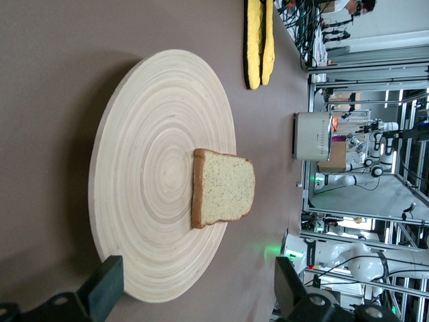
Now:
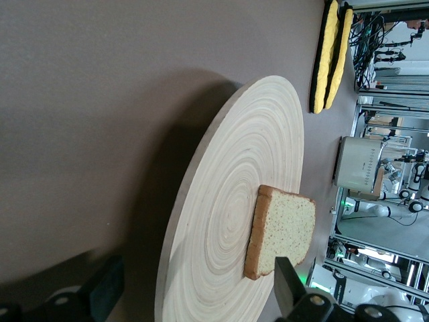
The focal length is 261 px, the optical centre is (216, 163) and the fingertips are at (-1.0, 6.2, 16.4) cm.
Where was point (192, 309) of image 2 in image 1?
[137, 245]
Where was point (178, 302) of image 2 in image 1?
[119, 234]
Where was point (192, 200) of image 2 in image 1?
[114, 149]
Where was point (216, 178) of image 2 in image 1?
[141, 137]
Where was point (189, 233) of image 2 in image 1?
[119, 178]
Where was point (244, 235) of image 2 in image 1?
[187, 192]
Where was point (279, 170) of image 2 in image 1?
[212, 135]
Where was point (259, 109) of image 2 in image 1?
[172, 79]
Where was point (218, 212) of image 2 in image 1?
[151, 168]
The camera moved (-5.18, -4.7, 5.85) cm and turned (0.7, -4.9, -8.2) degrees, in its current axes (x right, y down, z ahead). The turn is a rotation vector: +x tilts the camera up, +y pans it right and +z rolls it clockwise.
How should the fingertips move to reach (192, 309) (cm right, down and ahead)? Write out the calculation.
Match in image 1: (137, 245)
Lens distortion: small
With the camera's turn undone = (137, 245) rotated by (-0.7, 4.9, 8.2) degrees = (150, 236)
Disparity in y = 236 - 309 = -73 px
Pixels from centre = 236 - 163 = 73 px
Depth = (focal length * move down - pixels from centre * move ahead) / disparity = (261 * (-4.7) - 73 * 5.85) / (-73) = (-1226.7 - 427.05) / (-73) = -1653.75 / (-73) = 22.7 cm
Right of the camera = (x - centre x) * depth / focal length = (192 - 216) * 22.7 / 261 = -2.1 cm
Down from the camera = (y - centre y) * depth / focal length = (309 - 163) * 22.7 / 261 = 12.7 cm
Offset = (right, down, depth) - fingertips = (-2.1, 12.7, 22.7) - (-1.0, 6.2, 16.4) = (-1.1, 6.5, 6.3) cm
Between the fingers? no
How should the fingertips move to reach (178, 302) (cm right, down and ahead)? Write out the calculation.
Match in image 1: (119, 234)
Lens distortion: small
With the camera's turn undone = (119, 234) rotated by (-0.7, 4.9, 8.2) degrees = (134, 223)
Disparity in y = 223 - 302 = -79 px
Pixels from centre = 223 - 163 = 60 px
Depth = (focal length * move down - pixels from centre * move ahead) / disparity = (261 * (-4.7) - 60 * 5.85) / (-79) = (-1226.7 - 351) / (-79) = -1577.7 / (-79) = 20.0 cm
Right of the camera = (x - centre x) * depth / focal length = (178 - 216) * 20.0 / 261 = -2.9 cm
Down from the camera = (y - centre y) * depth / focal length = (302 - 163) * 20.0 / 261 = 10.7 cm
Offset = (right, down, depth) - fingertips = (-2.9, 10.7, 20.0) - (-1.0, 6.2, 16.4) = (-1.9, 4.5, 3.6) cm
Between the fingers? no
